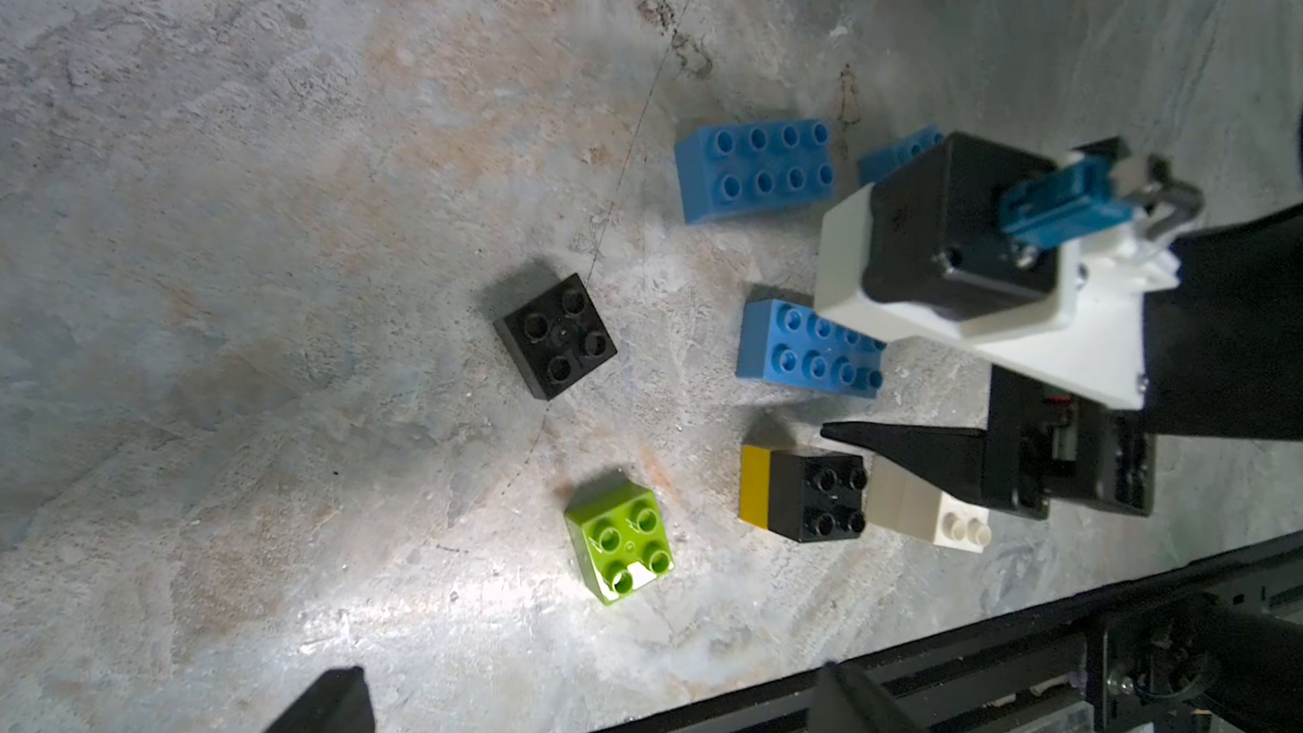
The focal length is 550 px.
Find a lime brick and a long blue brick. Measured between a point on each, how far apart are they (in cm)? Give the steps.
Lime brick: at (617, 523), depth ≈ 20.5 cm
Long blue brick: at (759, 167), depth ≈ 22.5 cm
Offset in the image plane ≈ 14.4 cm
Depth offset = 22.5 − 20.5 = 2.0 cm
Distance = √(offset in the image plane² + depth offset²) = √(14.4² + 2.0²) = 14.5 cm
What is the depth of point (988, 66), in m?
0.302
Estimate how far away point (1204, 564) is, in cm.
39.3
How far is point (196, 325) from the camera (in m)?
0.174
